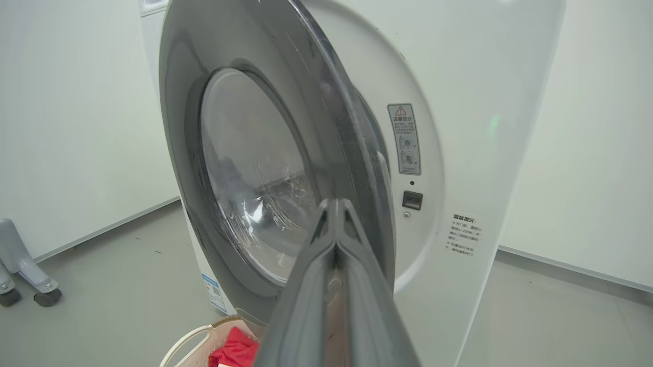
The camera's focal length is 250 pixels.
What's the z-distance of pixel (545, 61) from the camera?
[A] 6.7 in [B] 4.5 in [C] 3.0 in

A

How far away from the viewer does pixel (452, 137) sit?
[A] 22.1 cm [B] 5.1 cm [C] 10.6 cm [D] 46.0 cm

A

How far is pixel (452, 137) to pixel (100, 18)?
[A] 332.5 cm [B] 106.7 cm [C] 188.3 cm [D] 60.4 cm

B

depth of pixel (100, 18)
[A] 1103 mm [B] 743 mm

B

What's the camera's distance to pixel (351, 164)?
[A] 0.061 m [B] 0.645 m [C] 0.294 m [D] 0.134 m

D

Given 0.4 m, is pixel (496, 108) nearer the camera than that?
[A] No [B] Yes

B

